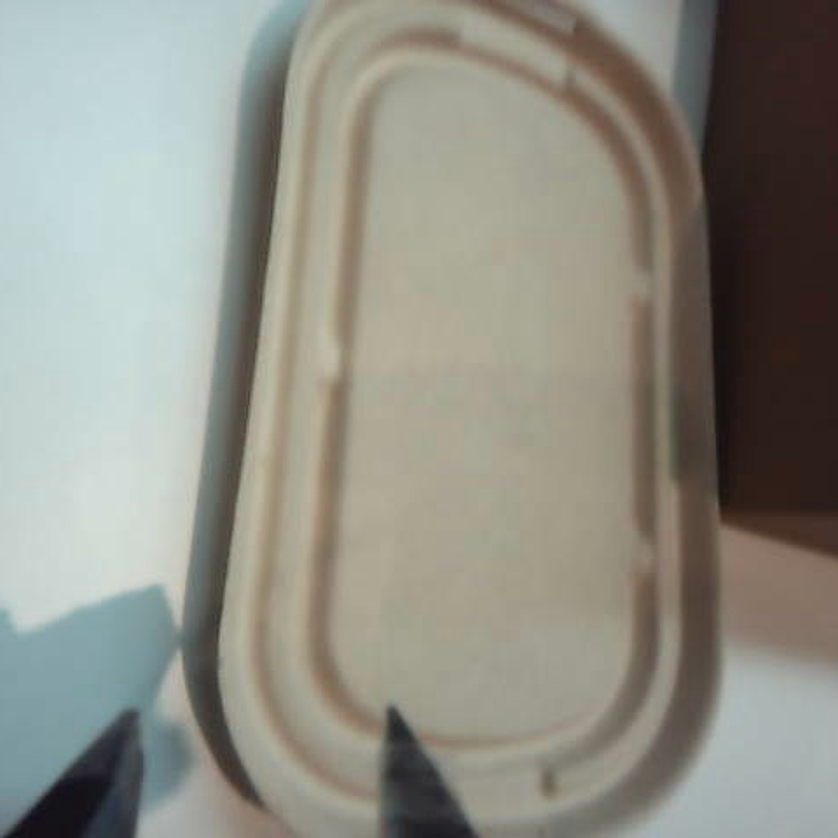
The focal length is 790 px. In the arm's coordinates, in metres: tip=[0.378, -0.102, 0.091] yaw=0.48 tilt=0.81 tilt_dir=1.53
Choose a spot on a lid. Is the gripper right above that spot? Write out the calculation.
Lid: pixel (473, 550)
Spot straight below the gripper: (139, 672)
Gap right in the picture ≈ 0.072 m
Gap up in the picture ≈ 0.024 m
Picture right, in the arm's axes = (cos(yaw), sin(yaw)) = (cos(0.48), sin(0.48)) = (0.887, 0.462)
Picture up, in the arm's axes = (-sin(yaw), cos(yaw)) = (-0.462, 0.887)
Move = gap right × picture right + gap up × picture up = 0.072 × (0.887, 0.462) + 0.024 × (-0.462, 0.887) = (0.053, 0.055) m
New position = tip + move = (0.378, -0.102) + (0.053, 0.055) = (0.431, -0.047) m
Distance to move = √(0.053² + 0.055²) = 0.076 m
Lined up (within 0.02 m)? 0.076 ≥ 0.02, so no
